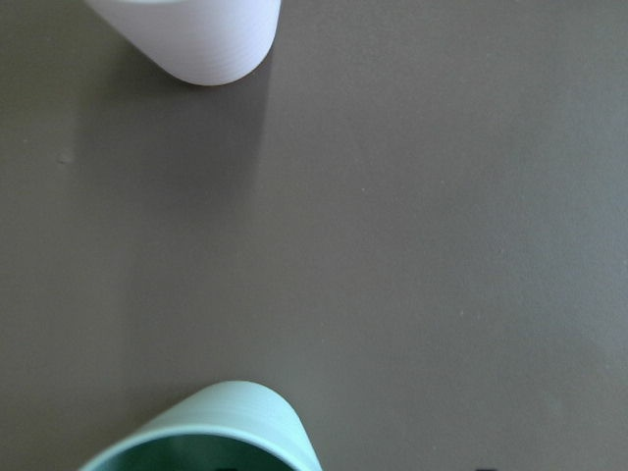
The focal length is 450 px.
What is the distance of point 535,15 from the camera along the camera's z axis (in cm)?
20.2

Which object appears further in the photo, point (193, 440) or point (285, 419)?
point (193, 440)

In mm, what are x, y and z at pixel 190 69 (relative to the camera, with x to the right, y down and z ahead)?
(-46, -61, 167)

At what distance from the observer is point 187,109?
0.637 ft

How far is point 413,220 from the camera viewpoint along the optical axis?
0.195 metres

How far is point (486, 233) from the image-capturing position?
196 millimetres

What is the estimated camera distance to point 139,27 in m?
0.125

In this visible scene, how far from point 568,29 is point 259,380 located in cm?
20.5

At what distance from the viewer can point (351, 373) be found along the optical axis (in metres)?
0.190

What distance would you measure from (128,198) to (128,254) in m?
0.024

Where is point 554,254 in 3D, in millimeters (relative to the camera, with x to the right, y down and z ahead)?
(104, 9, 196)

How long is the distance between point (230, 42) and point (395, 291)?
116 millimetres

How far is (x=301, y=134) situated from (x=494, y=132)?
0.276 ft

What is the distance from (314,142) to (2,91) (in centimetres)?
13.4

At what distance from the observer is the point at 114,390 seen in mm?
186

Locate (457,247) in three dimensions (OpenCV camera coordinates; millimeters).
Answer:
(61, 6, 195)

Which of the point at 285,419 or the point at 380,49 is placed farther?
the point at 380,49

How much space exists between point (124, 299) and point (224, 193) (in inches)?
2.38

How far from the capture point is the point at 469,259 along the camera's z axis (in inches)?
7.67

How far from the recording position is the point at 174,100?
0.637ft

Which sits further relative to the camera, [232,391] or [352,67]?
[352,67]
